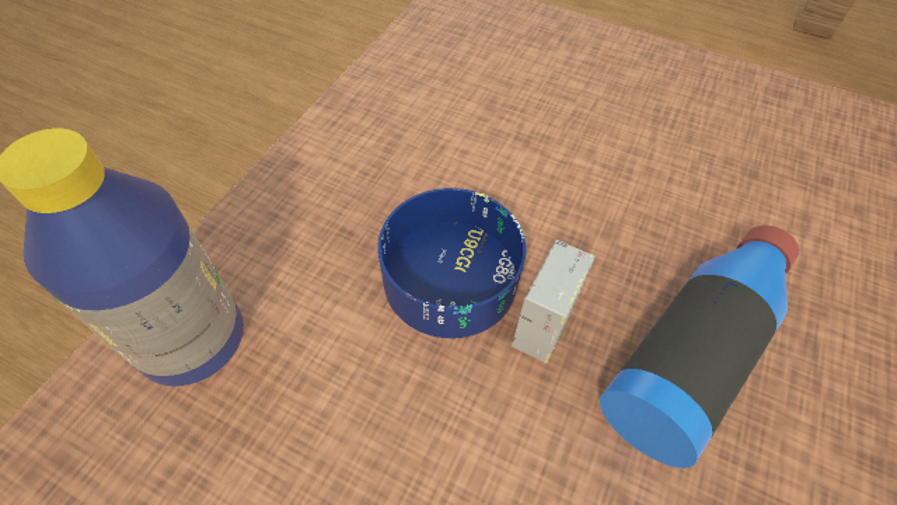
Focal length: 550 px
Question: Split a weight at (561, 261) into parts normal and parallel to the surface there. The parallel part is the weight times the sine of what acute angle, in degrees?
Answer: 0

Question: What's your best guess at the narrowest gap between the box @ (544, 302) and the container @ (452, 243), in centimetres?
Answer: 1.1

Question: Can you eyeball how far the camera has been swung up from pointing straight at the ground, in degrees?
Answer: 35

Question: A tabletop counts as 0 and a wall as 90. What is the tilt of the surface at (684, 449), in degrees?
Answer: 90

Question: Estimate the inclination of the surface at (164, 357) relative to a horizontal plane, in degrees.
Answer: 90

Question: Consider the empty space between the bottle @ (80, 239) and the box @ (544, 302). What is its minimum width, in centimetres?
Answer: 15.5

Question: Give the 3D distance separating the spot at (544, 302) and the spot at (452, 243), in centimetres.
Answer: 9.9

